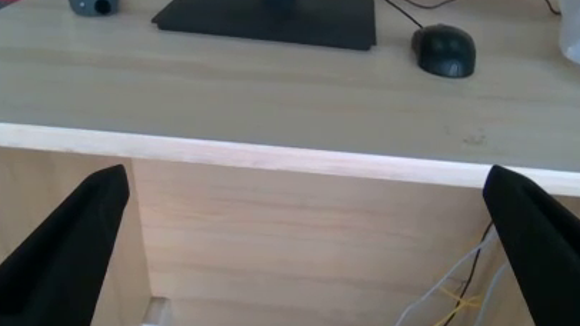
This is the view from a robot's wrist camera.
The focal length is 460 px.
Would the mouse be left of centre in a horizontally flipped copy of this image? yes
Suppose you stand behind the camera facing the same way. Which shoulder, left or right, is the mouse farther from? left
